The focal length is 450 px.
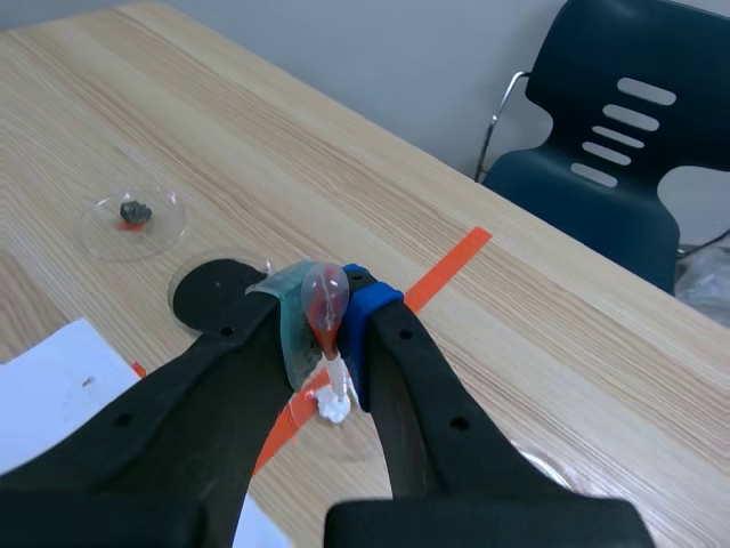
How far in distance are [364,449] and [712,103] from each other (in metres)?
0.908

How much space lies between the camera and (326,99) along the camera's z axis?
0.583 metres

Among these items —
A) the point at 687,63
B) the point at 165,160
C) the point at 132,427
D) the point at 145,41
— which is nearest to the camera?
the point at 132,427

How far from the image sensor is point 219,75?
58.6 cm

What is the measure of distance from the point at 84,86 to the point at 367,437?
21.01 inches

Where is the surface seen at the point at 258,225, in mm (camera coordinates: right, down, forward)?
(-109, -44, 427)

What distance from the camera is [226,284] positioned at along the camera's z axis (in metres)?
0.376

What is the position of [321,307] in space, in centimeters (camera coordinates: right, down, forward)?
(-1.2, 0.8, 10.3)

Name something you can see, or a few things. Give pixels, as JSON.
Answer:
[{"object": "clear plastic dropper", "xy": [322, 299]}, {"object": "white mineral", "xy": [333, 404]}]

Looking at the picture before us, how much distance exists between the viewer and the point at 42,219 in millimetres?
398

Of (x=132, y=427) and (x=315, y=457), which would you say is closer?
(x=132, y=427)

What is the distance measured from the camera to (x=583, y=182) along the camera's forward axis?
1.027 m

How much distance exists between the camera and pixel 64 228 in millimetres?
394

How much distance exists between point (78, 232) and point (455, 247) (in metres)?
0.348

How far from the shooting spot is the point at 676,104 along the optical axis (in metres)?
0.839

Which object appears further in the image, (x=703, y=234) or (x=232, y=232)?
(x=703, y=234)

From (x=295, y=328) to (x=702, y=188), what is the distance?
1.229m

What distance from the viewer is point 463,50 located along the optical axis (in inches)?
38.31
